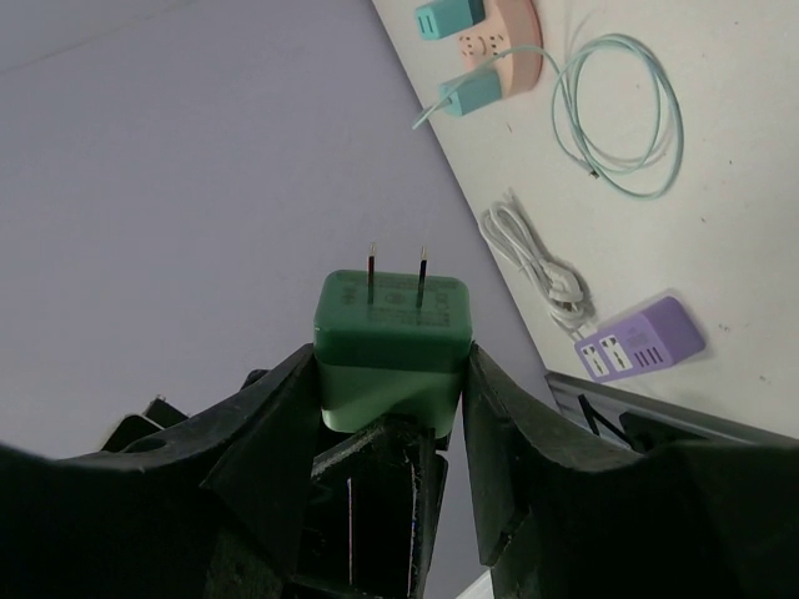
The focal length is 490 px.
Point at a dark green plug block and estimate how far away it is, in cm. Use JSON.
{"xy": [392, 356], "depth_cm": 12.6}
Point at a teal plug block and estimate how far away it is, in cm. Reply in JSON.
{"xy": [481, 90], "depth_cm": 42.3}
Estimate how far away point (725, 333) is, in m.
0.35
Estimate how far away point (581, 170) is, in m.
0.42
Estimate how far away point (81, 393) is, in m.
0.65
